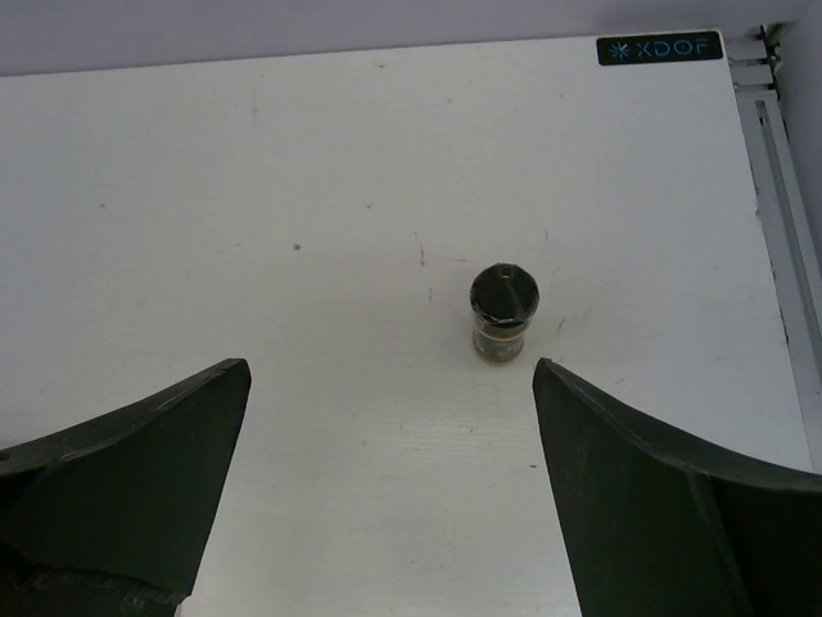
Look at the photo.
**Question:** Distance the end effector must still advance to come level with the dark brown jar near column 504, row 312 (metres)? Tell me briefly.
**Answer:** Estimated 0.109 metres.

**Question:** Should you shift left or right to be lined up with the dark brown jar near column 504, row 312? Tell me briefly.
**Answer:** Should be right.

